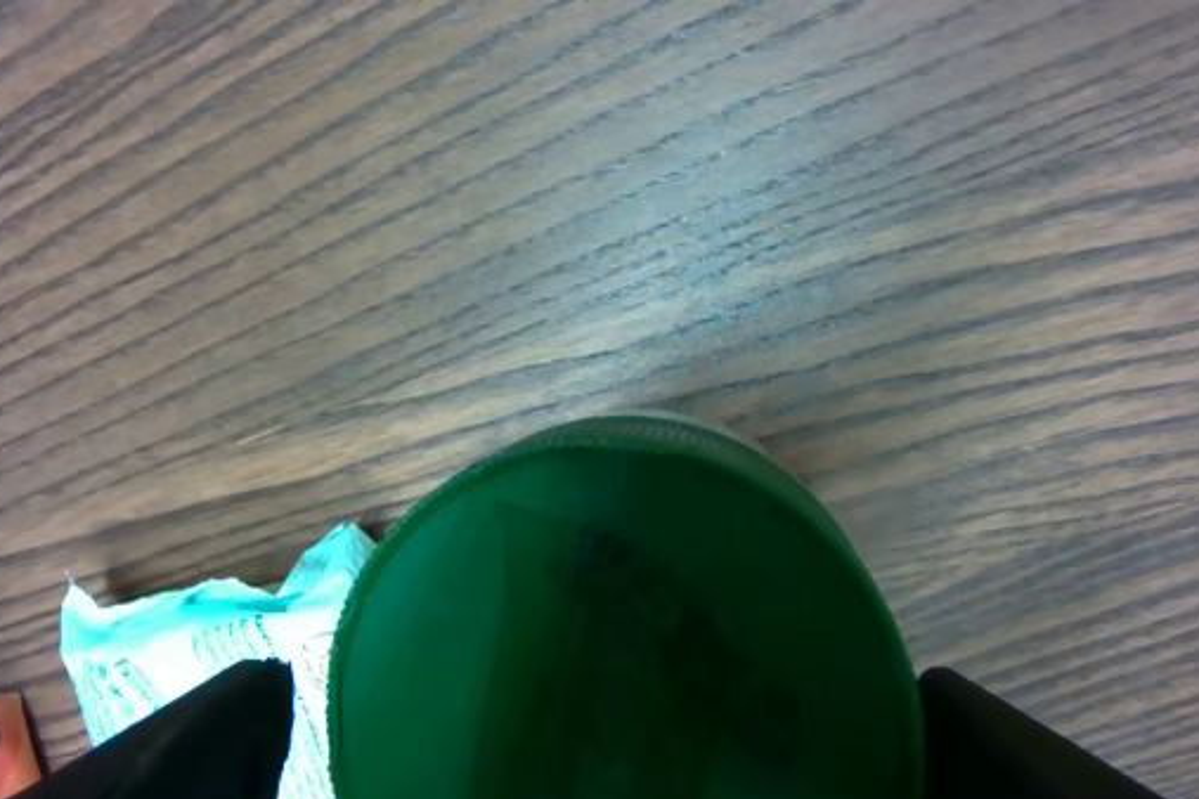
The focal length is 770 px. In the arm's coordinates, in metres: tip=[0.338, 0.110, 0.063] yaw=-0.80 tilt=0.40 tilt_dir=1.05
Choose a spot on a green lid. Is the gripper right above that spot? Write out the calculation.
Green lid: at (620, 618)
Where the gripper would land: (599, 704)
Error right in the picture ≈ 0.004 m
Error up in the picture ≈ 0.016 m
Picture right, in the arm's axes = (cos(yaw), sin(yaw)) = (cos(-0.80), sin(-0.80)) = (0.697, -0.717)
Picture up, in the arm's axes = (-sin(yaw), cos(yaw)) = (0.717, 0.697)
Move = error right * picture right + error up * picture up = 0.004 * (0.697, -0.717) + 0.016 * (0.717, 0.697) = (0.014, 0.008) m
Target = tip + move = (0.338, 0.110) + (0.014, 0.008) = (0.352, 0.118) m
Length of the move = sqrt(0.014^2 + 0.008^2) = 0.016 m
Lined up (within 0.02 m)? 0.016 < 0.02, so yes
